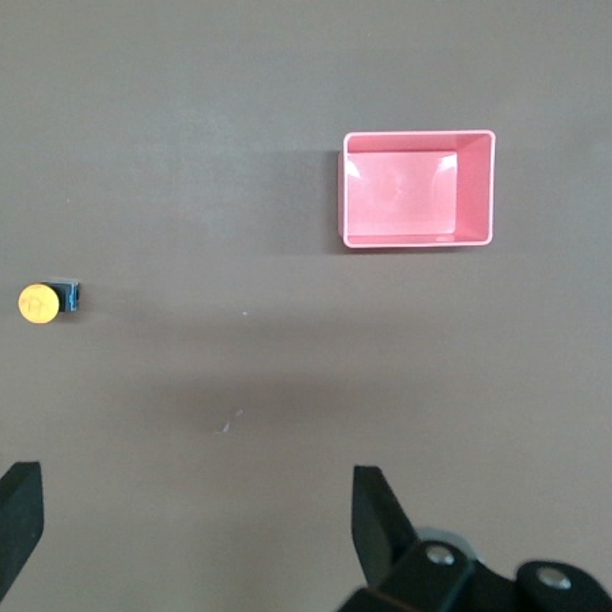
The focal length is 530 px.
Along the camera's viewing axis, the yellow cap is 51 centimeters out.
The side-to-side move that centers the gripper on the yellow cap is 18 centimeters to the left.
